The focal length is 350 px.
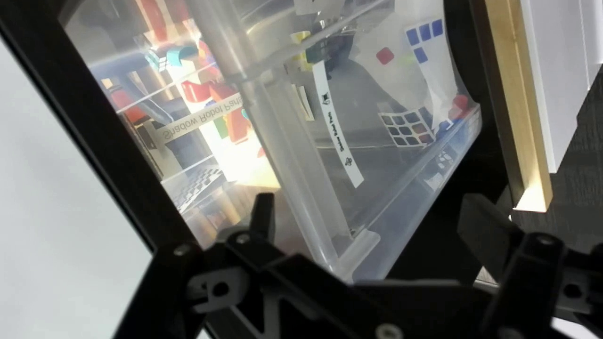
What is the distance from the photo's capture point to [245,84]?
0.160m

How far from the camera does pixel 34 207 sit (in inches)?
4.91

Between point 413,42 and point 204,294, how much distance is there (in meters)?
0.307

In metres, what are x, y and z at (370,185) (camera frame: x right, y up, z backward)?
(0.050, -0.011, -0.256)

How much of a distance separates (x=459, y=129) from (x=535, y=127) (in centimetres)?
12.8

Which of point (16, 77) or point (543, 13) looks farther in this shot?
point (543, 13)

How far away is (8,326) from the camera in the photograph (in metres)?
0.121

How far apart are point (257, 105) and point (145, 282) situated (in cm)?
9.7

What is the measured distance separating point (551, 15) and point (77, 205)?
1.851ft

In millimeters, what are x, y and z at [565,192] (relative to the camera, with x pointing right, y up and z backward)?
(965, -82, -1276)

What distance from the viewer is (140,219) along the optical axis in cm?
14.4

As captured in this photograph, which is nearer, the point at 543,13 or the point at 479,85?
the point at 479,85

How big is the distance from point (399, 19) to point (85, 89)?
0.277 m

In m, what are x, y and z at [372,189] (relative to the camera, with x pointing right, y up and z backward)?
(0.051, -0.014, -0.256)

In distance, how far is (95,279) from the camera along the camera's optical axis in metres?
0.137

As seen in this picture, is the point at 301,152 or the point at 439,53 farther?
the point at 439,53

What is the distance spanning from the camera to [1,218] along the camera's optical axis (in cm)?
11.9

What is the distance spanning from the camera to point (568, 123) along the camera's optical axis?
1.661 ft

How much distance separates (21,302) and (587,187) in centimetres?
155.5

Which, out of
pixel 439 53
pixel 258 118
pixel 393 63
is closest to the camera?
pixel 258 118

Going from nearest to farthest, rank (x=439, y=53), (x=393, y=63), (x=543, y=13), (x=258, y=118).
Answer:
1. (x=258, y=118)
2. (x=393, y=63)
3. (x=439, y=53)
4. (x=543, y=13)

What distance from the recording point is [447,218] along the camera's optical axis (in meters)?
0.388

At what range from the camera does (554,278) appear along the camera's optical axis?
0.295ft
